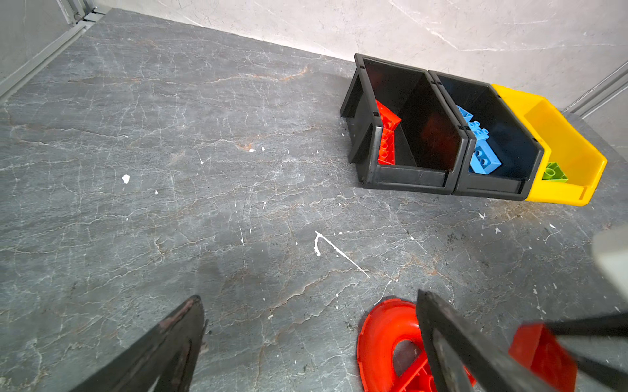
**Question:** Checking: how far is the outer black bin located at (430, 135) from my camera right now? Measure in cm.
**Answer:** 30.8 cm.

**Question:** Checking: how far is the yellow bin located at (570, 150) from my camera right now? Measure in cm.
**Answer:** 34.6 cm.

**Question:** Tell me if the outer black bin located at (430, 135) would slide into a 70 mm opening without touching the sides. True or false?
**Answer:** False.

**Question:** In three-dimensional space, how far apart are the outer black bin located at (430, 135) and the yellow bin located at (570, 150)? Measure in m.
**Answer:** 0.246 m.

